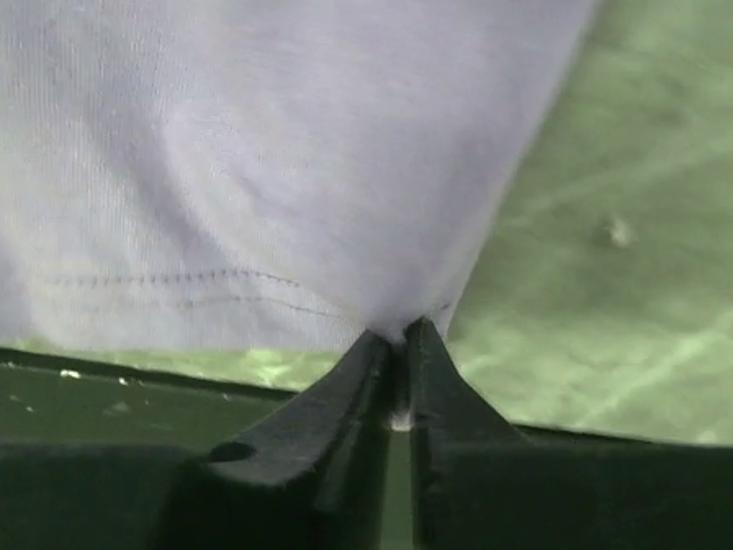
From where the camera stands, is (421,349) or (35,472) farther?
(421,349)

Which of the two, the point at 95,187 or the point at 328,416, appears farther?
the point at 95,187

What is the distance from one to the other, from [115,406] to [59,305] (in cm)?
5.1

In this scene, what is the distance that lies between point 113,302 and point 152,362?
1.37 inches

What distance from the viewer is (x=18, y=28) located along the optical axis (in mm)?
115

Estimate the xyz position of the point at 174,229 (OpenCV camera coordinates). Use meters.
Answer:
(-0.041, -0.010, 0.141)

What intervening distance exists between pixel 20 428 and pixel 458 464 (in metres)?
0.20

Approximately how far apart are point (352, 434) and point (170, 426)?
12.8 cm

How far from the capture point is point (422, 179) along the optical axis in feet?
0.43

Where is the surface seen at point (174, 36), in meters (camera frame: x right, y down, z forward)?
(-0.034, -0.042, 0.115)

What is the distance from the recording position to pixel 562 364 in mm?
174

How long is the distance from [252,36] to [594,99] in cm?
6.6

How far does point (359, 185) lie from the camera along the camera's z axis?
132 mm

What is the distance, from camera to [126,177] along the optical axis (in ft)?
0.44

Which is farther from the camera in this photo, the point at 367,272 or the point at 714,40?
the point at 367,272

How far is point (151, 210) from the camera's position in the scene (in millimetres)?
138

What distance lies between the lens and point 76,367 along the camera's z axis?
18.3 cm

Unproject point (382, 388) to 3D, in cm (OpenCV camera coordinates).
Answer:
(0.3, 1.8, 10.3)

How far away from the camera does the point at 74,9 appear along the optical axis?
0.11 metres

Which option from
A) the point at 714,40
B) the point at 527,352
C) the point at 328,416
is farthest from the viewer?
the point at 527,352

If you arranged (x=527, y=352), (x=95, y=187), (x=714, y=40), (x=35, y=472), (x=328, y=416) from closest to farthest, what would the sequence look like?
(x=35, y=472) < (x=328, y=416) < (x=714, y=40) < (x=95, y=187) < (x=527, y=352)

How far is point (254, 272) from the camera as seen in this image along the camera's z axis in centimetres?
14.8

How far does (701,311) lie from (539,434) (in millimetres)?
63
